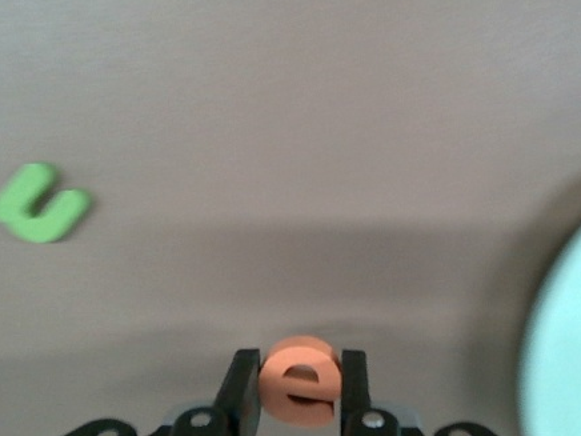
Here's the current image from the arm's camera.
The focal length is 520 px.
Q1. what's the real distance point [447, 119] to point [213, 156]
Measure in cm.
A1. approx. 9.6 cm

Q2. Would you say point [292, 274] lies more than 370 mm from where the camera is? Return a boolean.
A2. false

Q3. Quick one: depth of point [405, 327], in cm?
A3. approx. 22.0 cm

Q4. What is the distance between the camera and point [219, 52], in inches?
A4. approx. 7.6 in

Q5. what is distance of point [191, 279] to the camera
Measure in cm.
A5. approx. 20.6 cm

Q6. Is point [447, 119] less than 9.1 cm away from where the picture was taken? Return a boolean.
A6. false

